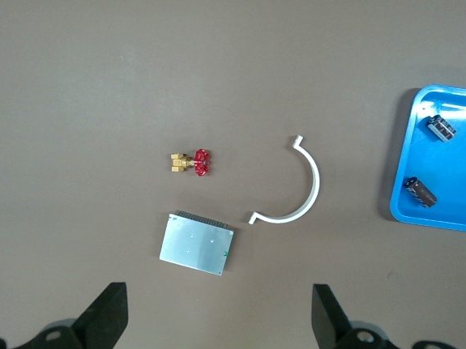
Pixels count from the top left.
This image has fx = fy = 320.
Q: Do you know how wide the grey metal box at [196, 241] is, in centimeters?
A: It's about 12.9 cm across.
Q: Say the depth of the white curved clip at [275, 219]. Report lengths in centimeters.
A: Roughly 62.4 cm.
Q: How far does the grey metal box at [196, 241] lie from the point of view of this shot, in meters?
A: Looks like 0.620 m.
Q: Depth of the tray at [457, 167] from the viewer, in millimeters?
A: It's about 618 mm away.
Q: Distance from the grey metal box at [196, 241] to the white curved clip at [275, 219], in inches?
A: Roughly 6.3 in.
